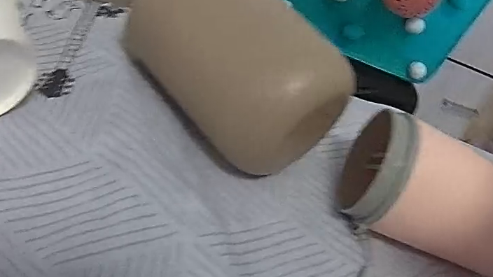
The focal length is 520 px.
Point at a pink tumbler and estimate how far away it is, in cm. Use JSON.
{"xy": [412, 184], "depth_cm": 24.1}
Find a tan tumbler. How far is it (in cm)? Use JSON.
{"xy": [253, 73], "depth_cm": 22.2}
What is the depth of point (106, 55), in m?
0.266
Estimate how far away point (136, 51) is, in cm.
25.5
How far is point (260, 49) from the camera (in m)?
0.225
